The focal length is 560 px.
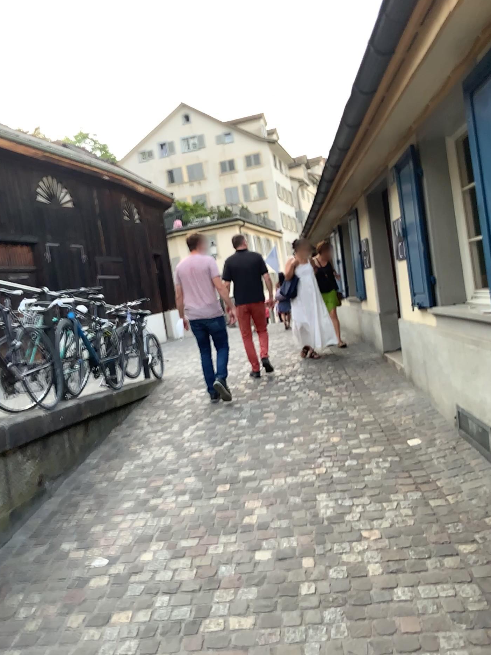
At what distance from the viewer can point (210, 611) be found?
2.45 m

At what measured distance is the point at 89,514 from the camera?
3.66 m

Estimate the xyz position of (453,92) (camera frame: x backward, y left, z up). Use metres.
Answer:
(-3.40, -1.27, 1.43)

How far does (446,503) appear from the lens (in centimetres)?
308

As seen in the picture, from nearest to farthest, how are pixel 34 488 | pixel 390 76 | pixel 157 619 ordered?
pixel 157 619 < pixel 390 76 < pixel 34 488

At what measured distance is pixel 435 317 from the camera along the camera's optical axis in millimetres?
4099

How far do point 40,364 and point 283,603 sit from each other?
2707 millimetres

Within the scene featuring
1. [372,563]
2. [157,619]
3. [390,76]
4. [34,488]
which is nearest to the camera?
[157,619]

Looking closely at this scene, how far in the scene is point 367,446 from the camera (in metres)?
4.12

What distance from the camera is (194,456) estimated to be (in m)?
4.46

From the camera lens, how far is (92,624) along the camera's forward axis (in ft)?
8.10

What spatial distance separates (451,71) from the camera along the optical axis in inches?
118

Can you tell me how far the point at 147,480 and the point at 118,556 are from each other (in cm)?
108

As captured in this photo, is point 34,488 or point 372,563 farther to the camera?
point 34,488

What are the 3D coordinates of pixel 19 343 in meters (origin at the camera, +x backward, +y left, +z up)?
(-3.93, 1.59, -0.12)

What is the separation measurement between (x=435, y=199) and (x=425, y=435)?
1.77 meters

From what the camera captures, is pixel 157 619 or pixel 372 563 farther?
pixel 372 563

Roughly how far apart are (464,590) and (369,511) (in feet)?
2.70

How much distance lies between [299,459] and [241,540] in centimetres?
114

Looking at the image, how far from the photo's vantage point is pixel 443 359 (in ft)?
13.2

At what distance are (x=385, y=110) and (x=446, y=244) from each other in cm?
107

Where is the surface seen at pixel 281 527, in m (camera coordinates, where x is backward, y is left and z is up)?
(-3.10, -0.20, -1.10)

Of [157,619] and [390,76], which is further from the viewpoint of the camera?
[390,76]
